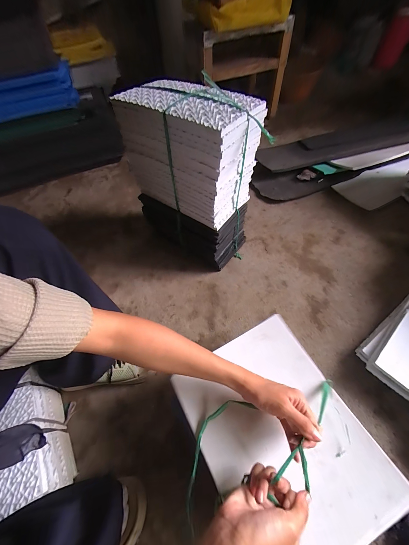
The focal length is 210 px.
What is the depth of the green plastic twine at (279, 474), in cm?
29.7
